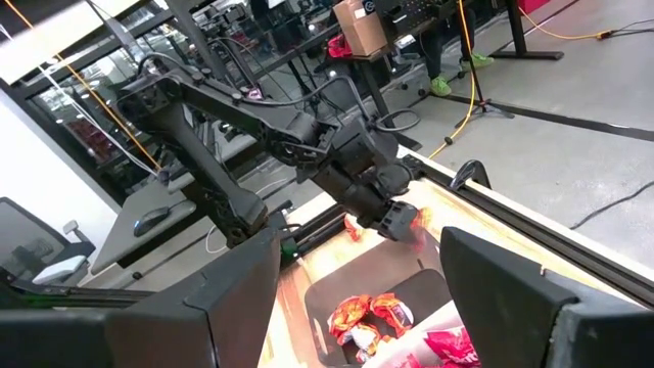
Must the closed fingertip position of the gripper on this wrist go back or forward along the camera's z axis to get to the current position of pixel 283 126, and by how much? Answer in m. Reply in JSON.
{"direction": "forward", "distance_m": 0.344}

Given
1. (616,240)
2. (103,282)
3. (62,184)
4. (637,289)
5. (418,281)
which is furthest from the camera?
(103,282)

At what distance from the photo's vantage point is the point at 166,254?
3085mm

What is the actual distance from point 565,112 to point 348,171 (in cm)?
220.8

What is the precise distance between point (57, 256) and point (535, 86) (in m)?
3.912

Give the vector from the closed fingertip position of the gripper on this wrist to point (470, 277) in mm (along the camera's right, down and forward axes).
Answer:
(26, 6, -22)

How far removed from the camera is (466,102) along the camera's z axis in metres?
2.748

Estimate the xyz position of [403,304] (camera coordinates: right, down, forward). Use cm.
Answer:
(9.3, 16.1, 44.4)

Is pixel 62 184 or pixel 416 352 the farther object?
pixel 62 184

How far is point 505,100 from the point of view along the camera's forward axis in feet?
8.272

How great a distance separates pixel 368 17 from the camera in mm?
2152

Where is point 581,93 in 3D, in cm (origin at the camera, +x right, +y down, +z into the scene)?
(163.0, -59.5, 215.5)

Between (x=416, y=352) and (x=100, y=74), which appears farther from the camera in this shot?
(x=100, y=74)

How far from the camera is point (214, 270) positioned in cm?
7.3

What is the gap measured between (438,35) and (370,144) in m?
2.773

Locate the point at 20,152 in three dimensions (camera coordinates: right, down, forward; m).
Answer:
(-2.527, -0.254, 2.655)

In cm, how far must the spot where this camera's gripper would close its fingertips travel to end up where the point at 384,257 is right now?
39.8

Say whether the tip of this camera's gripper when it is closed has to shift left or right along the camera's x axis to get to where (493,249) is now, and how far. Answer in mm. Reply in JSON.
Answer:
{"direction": "right", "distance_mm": 31}

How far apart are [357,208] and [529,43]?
135.73 inches

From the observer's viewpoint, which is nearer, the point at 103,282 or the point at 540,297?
the point at 540,297

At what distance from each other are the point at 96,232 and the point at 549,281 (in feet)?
12.004

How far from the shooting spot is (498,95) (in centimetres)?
262.5

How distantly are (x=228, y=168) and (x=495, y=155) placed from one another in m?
1.681

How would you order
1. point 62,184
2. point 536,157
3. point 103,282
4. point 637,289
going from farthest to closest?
point 103,282 > point 62,184 > point 536,157 > point 637,289

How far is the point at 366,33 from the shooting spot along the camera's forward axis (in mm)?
2196

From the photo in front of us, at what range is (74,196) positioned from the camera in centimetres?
290.1

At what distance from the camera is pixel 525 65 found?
110.77 inches
